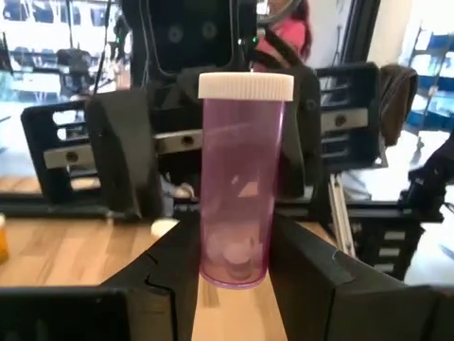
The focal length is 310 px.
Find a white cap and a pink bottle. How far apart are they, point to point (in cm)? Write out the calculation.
White cap: pixel (223, 85), depth ≈ 8.4 cm
Pink bottle: pixel (244, 96), depth ≈ 8.3 cm
Gap across the image ≈ 0.6 cm
Depth gap = 8.4 - 8.3 = 0.1 cm
Straight-line distance = √(gap across the image² + depth gap²) = √(0.6² + 0.1²) = 0.6 cm
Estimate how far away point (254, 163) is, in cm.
8.9
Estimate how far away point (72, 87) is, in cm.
369.8
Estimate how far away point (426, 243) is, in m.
2.115
